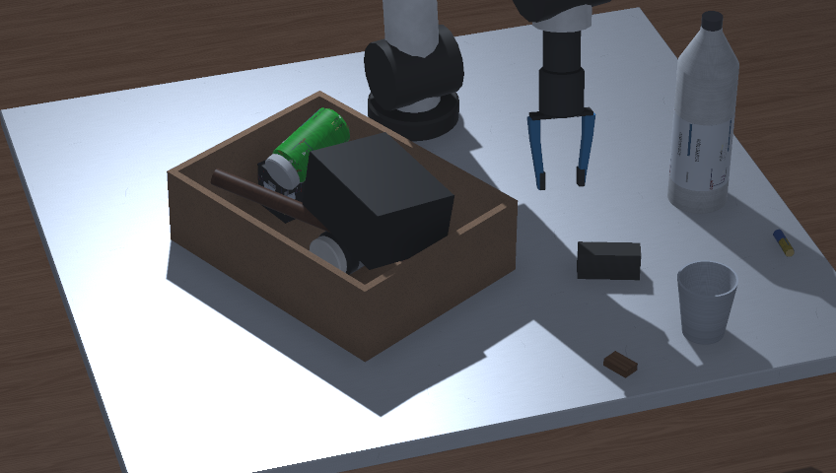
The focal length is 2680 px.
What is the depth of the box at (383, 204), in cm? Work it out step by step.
Physical span ≈ 19.7 cm
Edges: (326, 148), (426, 247)
Span in pixels = √((426 - 326)² + (247 - 148)²) = 141 px
Distance from the camera = focal length × physical span / span in pixels = 2680 × 19.7 / 141 = 374.4 cm
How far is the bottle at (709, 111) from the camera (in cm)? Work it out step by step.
Physical span ≈ 8.6 cm
Edges: (674, 109), (734, 114)
Span in pixels = √((734 - 674)² + (114 - 109)²) = 60 px
Distance from the camera = focal length × physical span / span in pixels = 2680 × 8.6 / 60 = 384.1 cm
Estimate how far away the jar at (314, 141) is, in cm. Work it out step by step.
Physical span ≈ 13.1 cm
Edges: (274, 178), (341, 117)
Span in pixels = √((341 - 274)² + (178 - 117)²) = 91 px
Distance from the camera = focal length × physical span / span in pixels = 2680 × 13.1 / 91 = 385.8 cm
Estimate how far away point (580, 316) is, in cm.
372.3
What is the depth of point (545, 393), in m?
3.585
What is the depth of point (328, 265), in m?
3.613
